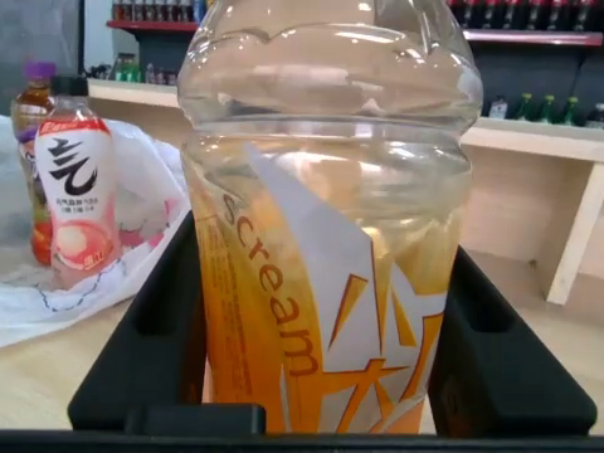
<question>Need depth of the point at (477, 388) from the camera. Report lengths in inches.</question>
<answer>3.0 inches</answer>
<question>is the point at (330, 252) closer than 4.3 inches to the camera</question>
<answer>yes</answer>
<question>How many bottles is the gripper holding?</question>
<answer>Just one.</answer>
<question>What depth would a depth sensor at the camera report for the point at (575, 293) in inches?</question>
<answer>20.3 inches</answer>
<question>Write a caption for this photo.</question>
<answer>A gripper holds a clear bottle with an orange and white label, with more bottles in the background.</answer>
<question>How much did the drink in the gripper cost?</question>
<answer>I can't tell its price from the photo.</answer>
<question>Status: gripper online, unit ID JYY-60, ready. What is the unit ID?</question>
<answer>JYY-60</answer>
